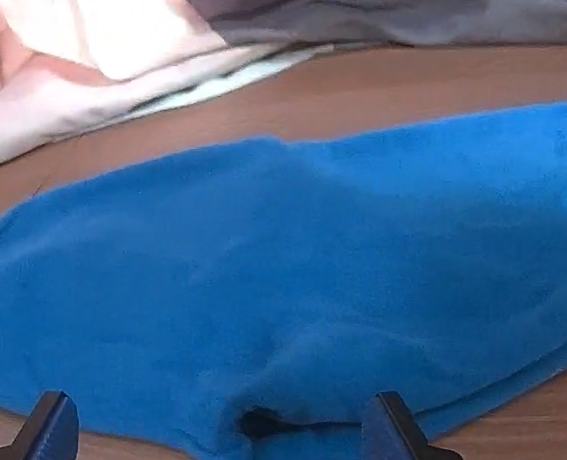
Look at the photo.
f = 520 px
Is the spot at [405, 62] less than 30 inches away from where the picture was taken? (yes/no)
Yes
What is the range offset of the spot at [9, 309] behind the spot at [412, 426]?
~6.0 inches
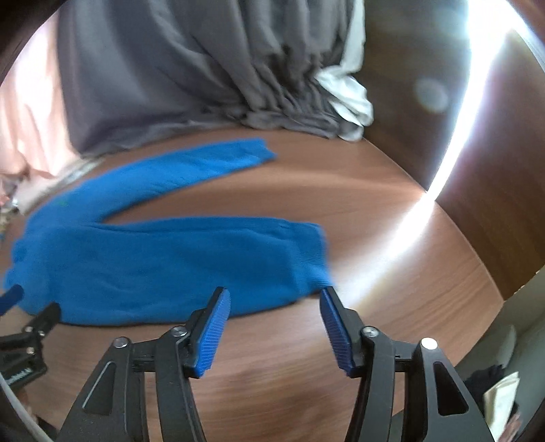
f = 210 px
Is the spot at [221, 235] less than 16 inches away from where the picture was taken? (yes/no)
Yes
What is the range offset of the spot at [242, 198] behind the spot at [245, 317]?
~4.1 inches
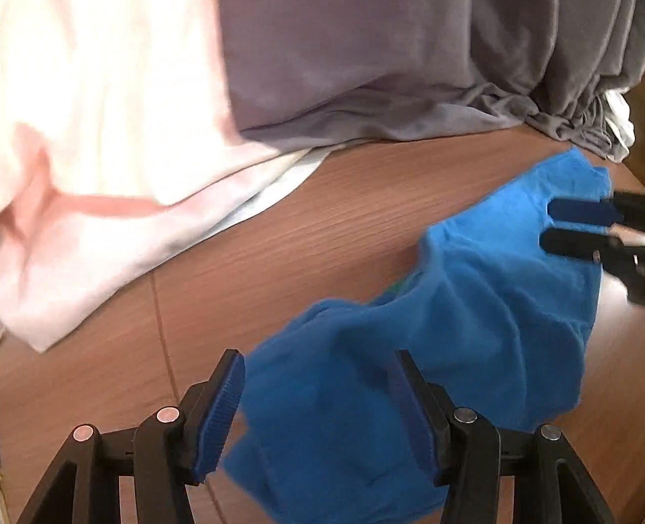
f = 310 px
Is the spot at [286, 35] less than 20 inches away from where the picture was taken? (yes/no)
Yes
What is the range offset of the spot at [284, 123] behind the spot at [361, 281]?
~1.9 inches
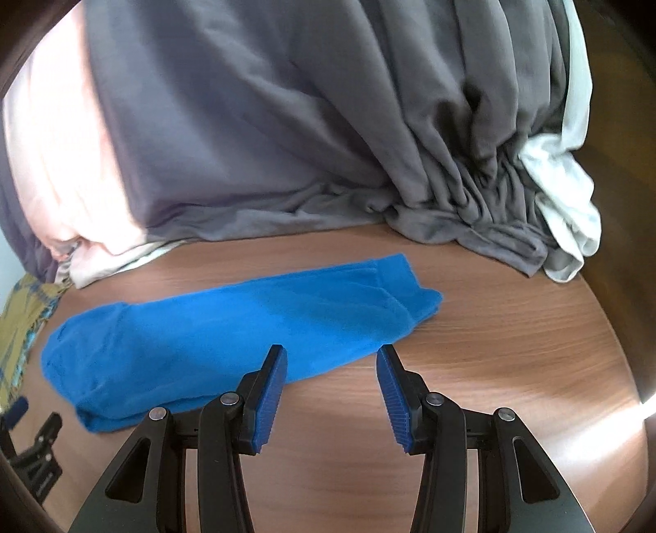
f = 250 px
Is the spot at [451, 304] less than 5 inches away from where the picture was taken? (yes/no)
No
